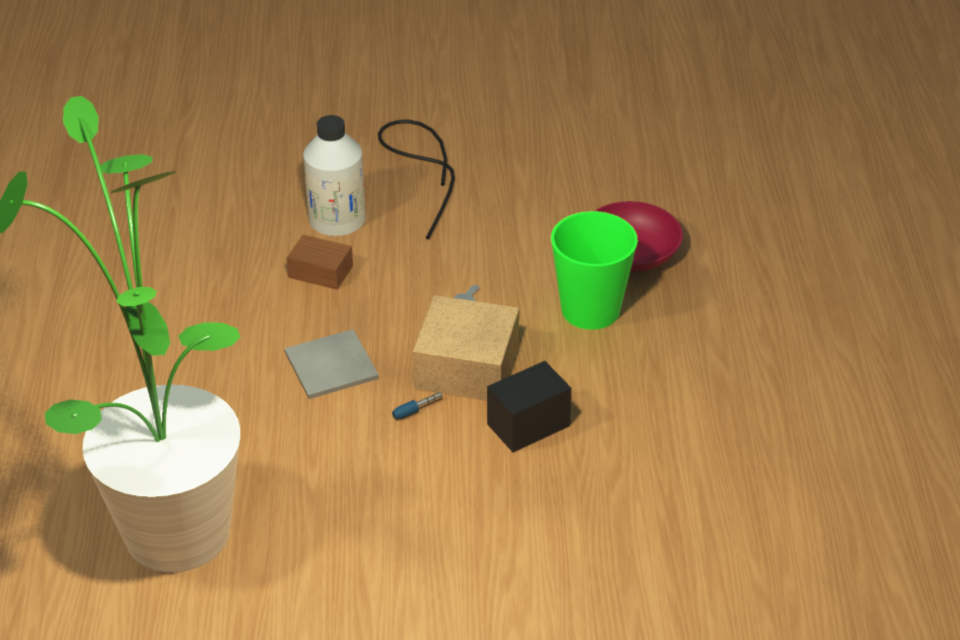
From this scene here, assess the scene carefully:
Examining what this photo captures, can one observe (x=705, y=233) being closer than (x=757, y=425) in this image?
No

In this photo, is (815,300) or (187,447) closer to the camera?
(187,447)

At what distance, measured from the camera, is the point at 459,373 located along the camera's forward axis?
1791 mm

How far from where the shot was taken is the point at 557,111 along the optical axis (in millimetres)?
2177

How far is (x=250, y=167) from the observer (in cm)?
209.6

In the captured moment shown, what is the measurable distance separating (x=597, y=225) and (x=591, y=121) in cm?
31.3

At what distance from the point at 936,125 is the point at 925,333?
1.234ft

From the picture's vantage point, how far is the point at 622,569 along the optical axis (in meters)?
1.644

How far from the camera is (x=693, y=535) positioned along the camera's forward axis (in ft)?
5.493

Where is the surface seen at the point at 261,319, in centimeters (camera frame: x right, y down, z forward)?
(-22.9, -0.1, 189.9)

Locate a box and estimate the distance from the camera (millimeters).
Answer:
(465, 346), 1790 millimeters

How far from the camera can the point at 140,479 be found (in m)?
1.560

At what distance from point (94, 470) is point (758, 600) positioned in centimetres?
59.6

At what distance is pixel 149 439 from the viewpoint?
159.6 centimetres

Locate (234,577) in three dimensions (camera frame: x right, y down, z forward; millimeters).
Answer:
(-222, 233, 1638)

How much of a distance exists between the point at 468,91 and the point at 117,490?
838 mm

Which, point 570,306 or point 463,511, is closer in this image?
point 463,511

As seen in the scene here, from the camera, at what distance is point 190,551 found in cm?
162.3
